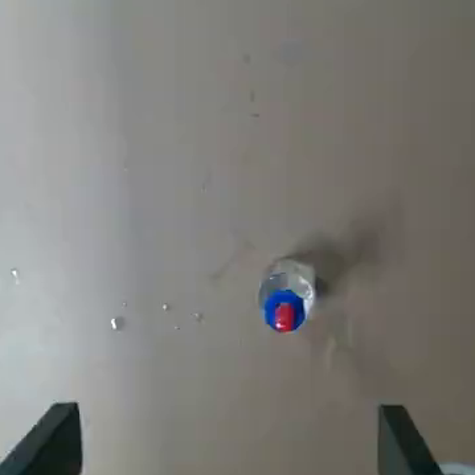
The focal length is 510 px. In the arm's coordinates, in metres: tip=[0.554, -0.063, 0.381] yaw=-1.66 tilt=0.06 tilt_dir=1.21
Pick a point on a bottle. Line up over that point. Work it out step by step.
Bottle: pixel (287, 291)
Spot straight below the gripper: (276, 248)
Gap right in the picture ~ 0.013 m
Gap up in the picture ~ -0.024 m
Picture right, in the arm's axes = (cos(yaw), sin(yaw)) = (cos(-1.66), sin(-1.66)) = (-0.089, -0.996)
Picture up, in the arm's axes = (-sin(yaw), cos(yaw)) = (0.996, -0.089)
Move = gap right * picture right + gap up * picture up = 0.013 * (-0.089, -0.996) + (-0.024) * (0.996, -0.089) = (-0.025, -0.011) m
New position = tip + move = (0.554, -0.063) + (-0.025, -0.011) = (0.529, -0.074) m
Length of the move = sqrt((-0.025)**2 + (-0.011)**2) = 0.027 m
Lined up before the move (within 0.02 m)? 0.027 >= 0.02, so no
